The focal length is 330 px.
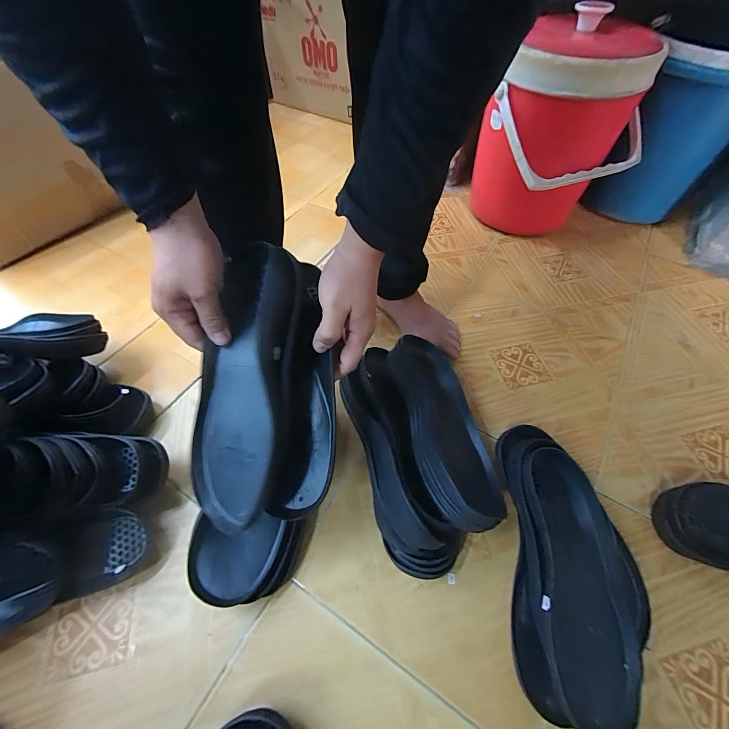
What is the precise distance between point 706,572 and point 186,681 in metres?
0.615

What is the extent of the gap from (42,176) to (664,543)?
3.866ft

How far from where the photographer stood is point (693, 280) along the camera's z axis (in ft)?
2.252

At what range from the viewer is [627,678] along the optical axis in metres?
0.313

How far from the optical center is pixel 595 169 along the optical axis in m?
0.632

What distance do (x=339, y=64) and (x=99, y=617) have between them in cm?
133.8

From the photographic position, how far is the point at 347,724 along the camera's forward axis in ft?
1.084

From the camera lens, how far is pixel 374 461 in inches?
14.91

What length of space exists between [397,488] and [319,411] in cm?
11.5

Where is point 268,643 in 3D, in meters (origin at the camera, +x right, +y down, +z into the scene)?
(-0.105, 0.308, 0.364)

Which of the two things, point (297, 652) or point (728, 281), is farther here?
point (728, 281)

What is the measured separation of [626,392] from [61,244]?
115.2cm

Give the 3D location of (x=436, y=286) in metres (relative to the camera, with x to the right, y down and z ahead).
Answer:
(0.148, -0.161, 0.679)

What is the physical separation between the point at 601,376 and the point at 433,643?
475 mm

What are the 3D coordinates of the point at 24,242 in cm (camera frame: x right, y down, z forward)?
(-70.5, -25.4, 68.5)

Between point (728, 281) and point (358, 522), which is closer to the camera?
point (358, 522)

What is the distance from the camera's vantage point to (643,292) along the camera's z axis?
676mm

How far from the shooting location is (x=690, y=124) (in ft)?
2.051

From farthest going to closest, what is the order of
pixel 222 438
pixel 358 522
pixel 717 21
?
pixel 717 21 → pixel 358 522 → pixel 222 438

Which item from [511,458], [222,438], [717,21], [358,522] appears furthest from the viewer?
[717,21]

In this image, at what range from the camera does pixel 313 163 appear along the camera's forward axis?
0.951m

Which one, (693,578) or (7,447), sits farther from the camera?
(693,578)

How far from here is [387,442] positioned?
37.4cm
